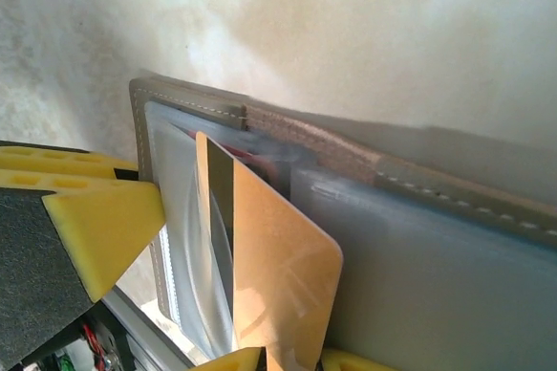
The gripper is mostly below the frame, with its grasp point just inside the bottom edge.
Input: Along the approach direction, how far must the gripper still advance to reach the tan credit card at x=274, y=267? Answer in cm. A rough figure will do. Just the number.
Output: 1
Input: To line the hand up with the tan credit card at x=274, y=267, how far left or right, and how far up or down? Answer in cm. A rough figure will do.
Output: left 0; up 2
